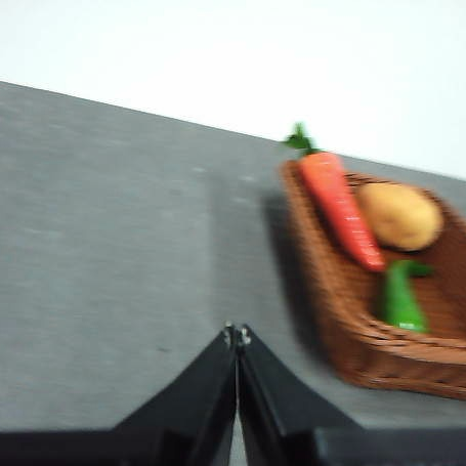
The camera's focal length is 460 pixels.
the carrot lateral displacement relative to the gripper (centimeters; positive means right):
8.5
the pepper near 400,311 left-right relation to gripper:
right
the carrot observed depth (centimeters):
46.5
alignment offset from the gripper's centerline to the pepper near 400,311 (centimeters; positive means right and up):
(11.8, -9.0)
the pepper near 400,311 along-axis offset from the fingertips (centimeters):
18.3
